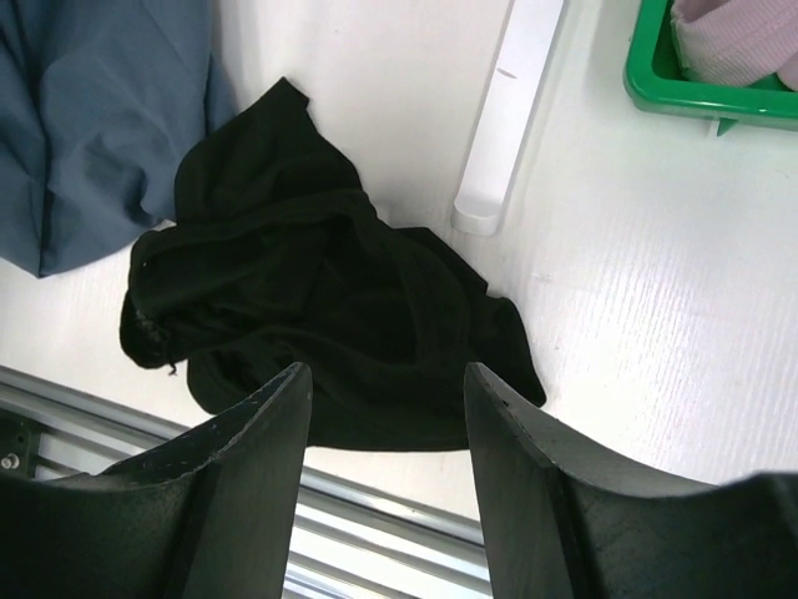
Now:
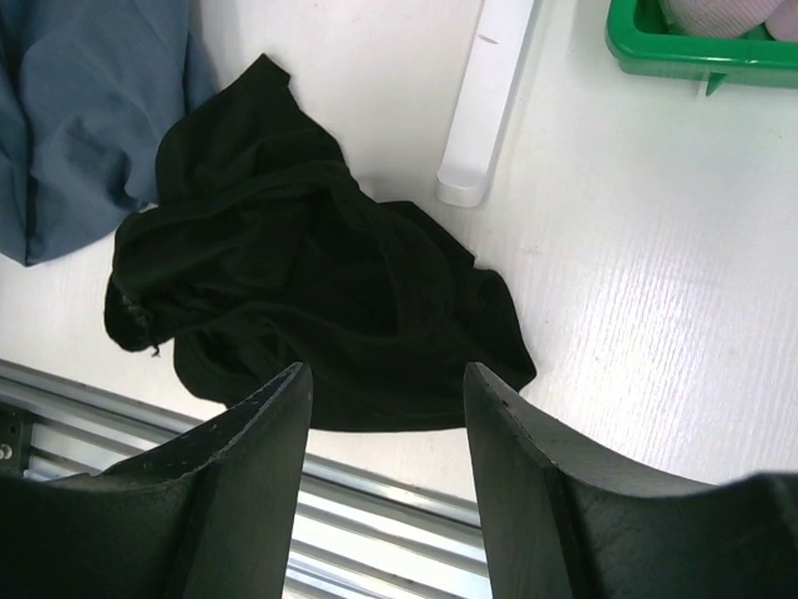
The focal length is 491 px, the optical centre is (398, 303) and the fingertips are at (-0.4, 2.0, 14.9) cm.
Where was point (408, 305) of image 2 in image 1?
[427, 334]
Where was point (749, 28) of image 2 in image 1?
[762, 76]
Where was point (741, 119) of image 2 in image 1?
[750, 159]
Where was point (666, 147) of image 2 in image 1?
[677, 183]
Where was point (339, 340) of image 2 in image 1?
[356, 363]
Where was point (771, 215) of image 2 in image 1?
[776, 252]
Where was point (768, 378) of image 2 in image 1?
[771, 409]
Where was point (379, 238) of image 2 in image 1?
[399, 267]
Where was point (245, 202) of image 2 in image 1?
[265, 227]
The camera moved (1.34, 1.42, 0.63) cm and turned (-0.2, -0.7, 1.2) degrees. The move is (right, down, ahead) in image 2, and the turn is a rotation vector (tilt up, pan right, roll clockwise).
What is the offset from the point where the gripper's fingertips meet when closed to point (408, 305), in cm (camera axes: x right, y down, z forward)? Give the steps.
In image 1: (427, 334)
Lens distortion: small
Corrected for the turn = (427, 334) rotated by (0.2, 0.7, -1.2) degrees = (434, 332)
Shift in y = 332 - 305 = 27 px
Pixels from centre = 332 - 303 = 29 px
Depth = (focal length · move down - pixels from centre · move ahead) / shift = (491 · 1.42 - 29 · 0.63) / 27 = (697.22 - 18.27) / 27 = 678.95 / 27 = 25.1 cm
Right of the camera = (x - centre x) · depth / focal length = (408 - 398) · 25.1 / 491 = 0.5 cm
Down from the camera = (y - centre y) · depth / focal length = (305 - 303) · 25.1 / 491 = 0.1 cm
From the fingertips = (right, down, depth) - fingertips = (0.5, 0.1, 25.1) - (-0.4, 2.0, 14.9) = (0.9, -1.9, 10.2) cm
Between the fingers? no
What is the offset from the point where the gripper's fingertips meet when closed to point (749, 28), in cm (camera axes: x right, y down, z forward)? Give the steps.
In image 1: (762, 76)
Lens distortion: small
Corrected for the turn = (762, 76) rotated by (0.2, 0.7, -1.2) degrees = (767, 64)
Shift in y = 64 - 28 = 36 px
Pixels from centre = 64 - 303 = -239 px
Depth = (focal length · move down - pixels from centre · move ahead) / shift = (491 · 1.42 - (-239) · 0.63) / 36 = (697.22 - (-150.57)) / 36 = 847.79 / 36 = 23.5 cm
Right of the camera ≈ 17.0 cm
Down from the camera ≈ -13.3 cm
From the fingertips = (right, down, depth) - fingertips = (17.0, -13.3, 23.5) - (-0.4, 2.0, 14.9) = (17.4, -15.3, 8.6) cm
Between the fingers? no
